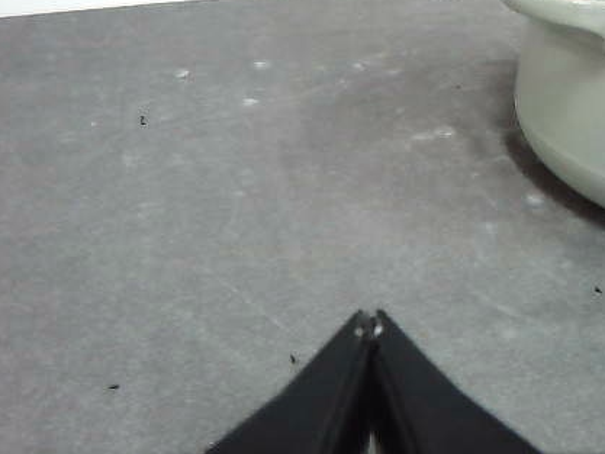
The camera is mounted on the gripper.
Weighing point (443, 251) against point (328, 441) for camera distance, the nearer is point (328, 441).
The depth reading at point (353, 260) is 332 millimetres.
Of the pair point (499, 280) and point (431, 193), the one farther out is point (431, 193).
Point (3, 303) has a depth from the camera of 326 millimetres.
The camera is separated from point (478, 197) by 369 millimetres.
